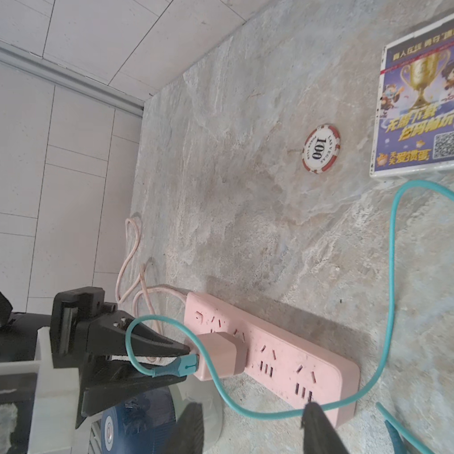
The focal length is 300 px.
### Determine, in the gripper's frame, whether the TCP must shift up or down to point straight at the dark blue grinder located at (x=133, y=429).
Move down.

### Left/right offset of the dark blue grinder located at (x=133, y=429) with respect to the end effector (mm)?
About 113 mm left.

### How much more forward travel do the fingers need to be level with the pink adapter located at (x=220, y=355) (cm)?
13.4 cm ahead.

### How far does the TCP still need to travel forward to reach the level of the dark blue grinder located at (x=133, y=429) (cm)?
Approximately 11.7 cm.

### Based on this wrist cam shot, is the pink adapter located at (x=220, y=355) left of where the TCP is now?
Yes.

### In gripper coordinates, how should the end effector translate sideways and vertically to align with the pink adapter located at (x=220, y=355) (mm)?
It's 29 mm left and 112 mm down in the gripper's frame.

